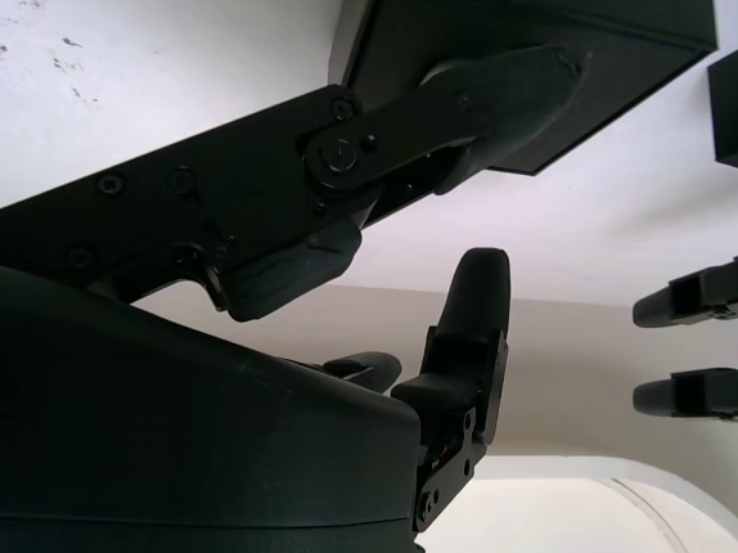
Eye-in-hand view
Query: The surface at x=700, y=49 is how far from the surface at x=552, y=27? Roughly is fine.
Result: 0.04 meters
Query: Compute the depth of the surface at x=721, y=52 in camera coordinates. Roughly is fine.
Result: 0.18 meters
Query: Which one is closer to the lens, the surface at x=700, y=49 or the surface at x=517, y=498, in this image?
Result: The surface at x=700, y=49
Query: From the camera's point of view, which is nearer: the surface at x=658, y=205 or the surface at x=552, y=27?
Result: The surface at x=552, y=27
Query: Which of these is closer to the viewer: the surface at x=676, y=84 or the surface at x=716, y=445?
Result: The surface at x=676, y=84
Query: Checking: how far is the surface at x=716, y=445 from the surface at x=721, y=52? Roughly is fine.
Result: 0.95 meters
